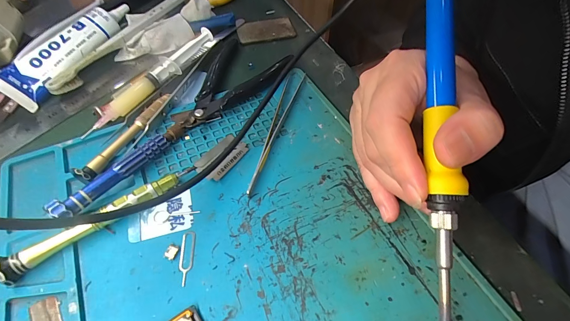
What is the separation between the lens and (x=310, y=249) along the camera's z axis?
0.18 metres

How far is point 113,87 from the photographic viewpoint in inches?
10.69

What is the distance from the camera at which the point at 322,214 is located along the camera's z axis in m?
0.20

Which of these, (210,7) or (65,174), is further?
(210,7)

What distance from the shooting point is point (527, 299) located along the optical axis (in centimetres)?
16.8

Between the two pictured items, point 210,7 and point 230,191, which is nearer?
point 230,191

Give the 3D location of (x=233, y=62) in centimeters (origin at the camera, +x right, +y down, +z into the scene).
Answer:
(-4.9, -9.4, 28.4)

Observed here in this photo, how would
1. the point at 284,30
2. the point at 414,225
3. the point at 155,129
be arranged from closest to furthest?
1. the point at 414,225
2. the point at 155,129
3. the point at 284,30

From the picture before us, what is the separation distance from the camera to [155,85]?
252 mm

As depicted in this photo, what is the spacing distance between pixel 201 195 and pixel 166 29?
0.20 meters

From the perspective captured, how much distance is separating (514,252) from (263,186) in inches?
6.45

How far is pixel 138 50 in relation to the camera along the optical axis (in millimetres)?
287

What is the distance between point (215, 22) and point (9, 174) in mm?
223

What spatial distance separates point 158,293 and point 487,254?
0.20 m

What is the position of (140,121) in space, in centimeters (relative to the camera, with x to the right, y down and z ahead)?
(-11.2, -3.0, 22.8)

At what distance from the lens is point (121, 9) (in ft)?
0.96

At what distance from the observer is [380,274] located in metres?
0.17

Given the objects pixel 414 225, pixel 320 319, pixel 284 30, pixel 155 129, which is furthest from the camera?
pixel 284 30

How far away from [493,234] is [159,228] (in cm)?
21.4

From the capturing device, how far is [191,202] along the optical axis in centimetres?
19.8

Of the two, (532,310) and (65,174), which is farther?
(65,174)

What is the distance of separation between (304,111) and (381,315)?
0.16 m

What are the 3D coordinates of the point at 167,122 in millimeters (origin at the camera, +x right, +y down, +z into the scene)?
(-98, -32, 244)
